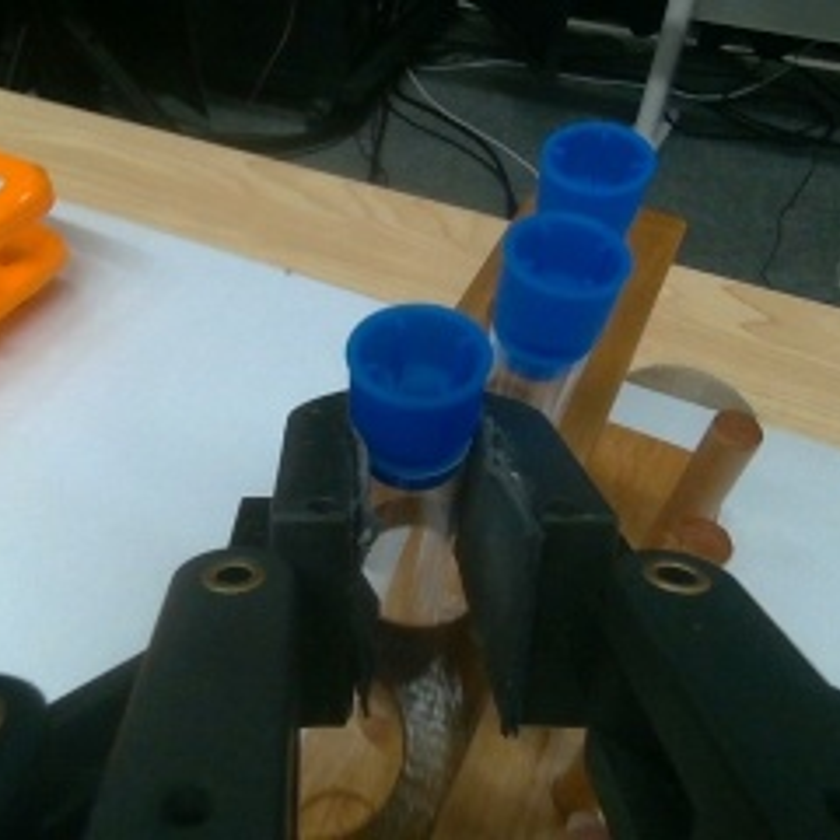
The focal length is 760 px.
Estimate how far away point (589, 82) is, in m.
1.713
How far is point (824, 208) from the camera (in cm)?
136.8
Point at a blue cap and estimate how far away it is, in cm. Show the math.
Position in the image: (414, 348)
Edges: (420, 306), (420, 488)
Size in pixels = 488 − 306 = 182 px
Physical size ≈ 1.9 cm
Depth = focal length × physical size ÷ size in pixels = 760 × 1.9 ÷ 182 = 7.9 cm
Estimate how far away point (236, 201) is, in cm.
36.9
